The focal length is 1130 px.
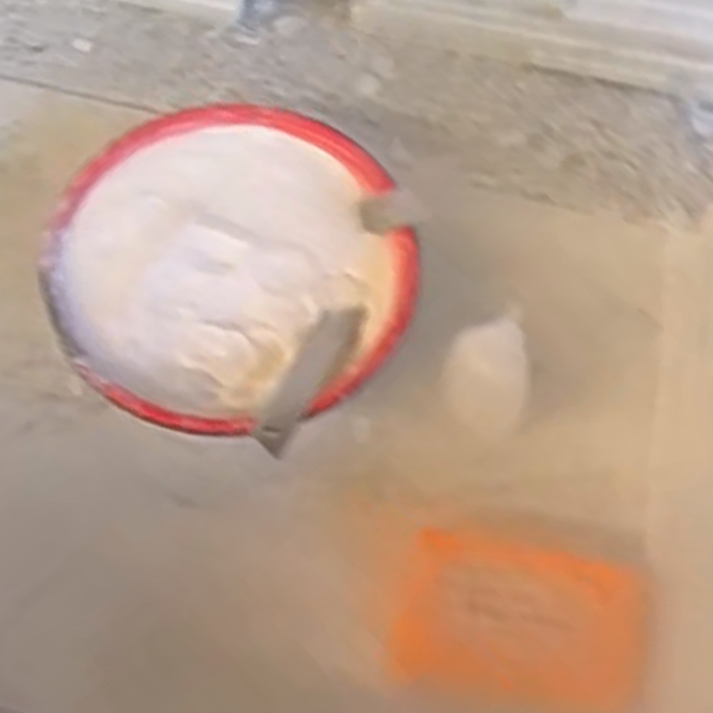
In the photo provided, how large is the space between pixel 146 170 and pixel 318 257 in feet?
0.31

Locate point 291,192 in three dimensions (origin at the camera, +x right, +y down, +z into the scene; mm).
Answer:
(-31, -79, 544)

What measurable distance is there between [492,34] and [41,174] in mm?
253

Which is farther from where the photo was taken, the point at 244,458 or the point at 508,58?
the point at 508,58

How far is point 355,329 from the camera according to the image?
0.52 m

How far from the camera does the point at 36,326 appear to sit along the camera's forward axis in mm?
547

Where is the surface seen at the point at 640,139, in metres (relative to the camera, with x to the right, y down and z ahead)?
(0.153, -0.118, 0.624)

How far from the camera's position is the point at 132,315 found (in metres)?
0.50

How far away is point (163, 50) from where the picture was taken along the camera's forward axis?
634 millimetres

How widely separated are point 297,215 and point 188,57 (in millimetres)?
149

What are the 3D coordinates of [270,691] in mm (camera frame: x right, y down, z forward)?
(-36, 138, 478)

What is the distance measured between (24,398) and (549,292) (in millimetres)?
256

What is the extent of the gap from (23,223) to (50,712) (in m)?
0.24

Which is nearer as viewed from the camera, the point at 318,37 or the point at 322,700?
the point at 322,700

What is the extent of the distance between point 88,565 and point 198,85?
10.98 inches

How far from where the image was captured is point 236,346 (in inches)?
20.26

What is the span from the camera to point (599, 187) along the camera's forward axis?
0.61 m

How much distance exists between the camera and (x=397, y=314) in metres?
0.50

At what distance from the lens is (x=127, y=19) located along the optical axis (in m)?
0.64

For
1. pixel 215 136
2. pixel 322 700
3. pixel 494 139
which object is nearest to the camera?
pixel 322 700

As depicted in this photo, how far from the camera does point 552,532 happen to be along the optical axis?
19.79 inches

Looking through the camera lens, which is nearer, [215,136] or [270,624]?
[270,624]

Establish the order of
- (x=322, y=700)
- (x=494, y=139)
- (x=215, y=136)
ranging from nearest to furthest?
(x=322, y=700) < (x=215, y=136) < (x=494, y=139)
